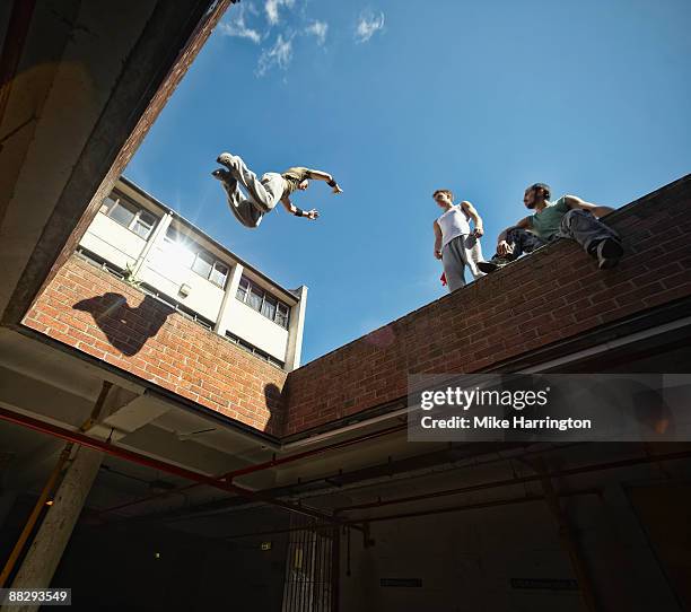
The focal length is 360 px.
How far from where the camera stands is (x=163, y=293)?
12.9 meters

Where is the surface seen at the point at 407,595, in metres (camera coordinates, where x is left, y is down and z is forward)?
(-0.91, 4.26, 5.31)

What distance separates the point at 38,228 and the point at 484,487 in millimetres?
4951

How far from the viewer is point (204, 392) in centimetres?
426

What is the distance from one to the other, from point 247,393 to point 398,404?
80.9 inches

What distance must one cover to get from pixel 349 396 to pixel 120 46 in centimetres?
363

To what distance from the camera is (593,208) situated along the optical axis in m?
3.76

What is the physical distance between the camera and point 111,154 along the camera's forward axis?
1.97m

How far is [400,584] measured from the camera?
17.9 ft

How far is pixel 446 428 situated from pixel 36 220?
4045 mm

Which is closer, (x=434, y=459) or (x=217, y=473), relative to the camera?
(x=434, y=459)

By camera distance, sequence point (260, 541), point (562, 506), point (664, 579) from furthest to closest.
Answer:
point (260, 541)
point (562, 506)
point (664, 579)

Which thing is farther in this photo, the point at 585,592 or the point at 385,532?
the point at 385,532

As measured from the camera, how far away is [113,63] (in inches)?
63.6

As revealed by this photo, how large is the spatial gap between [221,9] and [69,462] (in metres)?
6.14

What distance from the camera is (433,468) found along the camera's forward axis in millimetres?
5348

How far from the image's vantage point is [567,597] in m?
4.19

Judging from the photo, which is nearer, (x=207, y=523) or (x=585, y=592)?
(x=585, y=592)

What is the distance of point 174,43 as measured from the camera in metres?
1.56

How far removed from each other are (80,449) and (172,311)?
2.87 meters

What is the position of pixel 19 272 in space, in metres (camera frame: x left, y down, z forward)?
(2.53, -0.26, 2.80)

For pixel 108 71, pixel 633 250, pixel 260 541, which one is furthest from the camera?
pixel 260 541

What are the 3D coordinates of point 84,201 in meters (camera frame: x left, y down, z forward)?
(1.64, -0.66, 2.27)
